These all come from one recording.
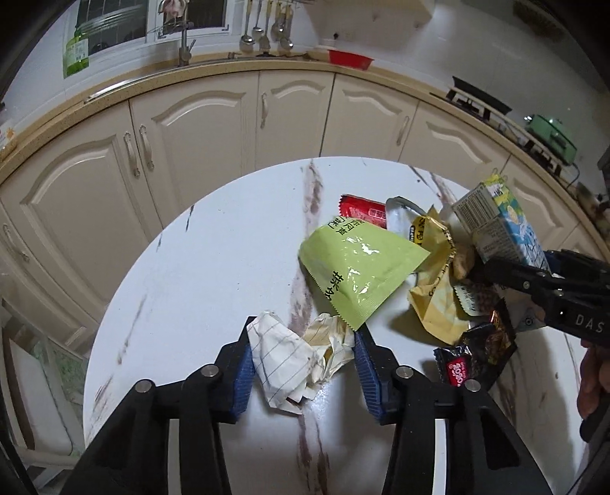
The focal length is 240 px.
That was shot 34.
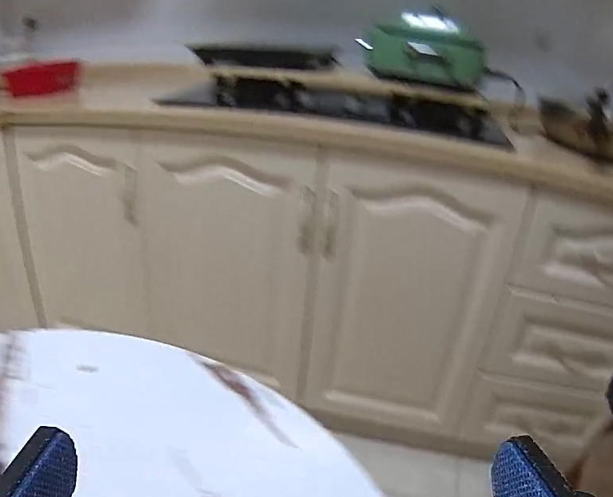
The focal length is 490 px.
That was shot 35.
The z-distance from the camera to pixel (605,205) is 83.9 centimeters.
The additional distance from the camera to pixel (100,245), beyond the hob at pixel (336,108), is 21.5 centimeters.
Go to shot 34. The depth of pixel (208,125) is 67.2 centimeters.
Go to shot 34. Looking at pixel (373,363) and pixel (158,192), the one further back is pixel (158,192).
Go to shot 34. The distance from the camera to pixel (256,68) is 62.4 centimeters.
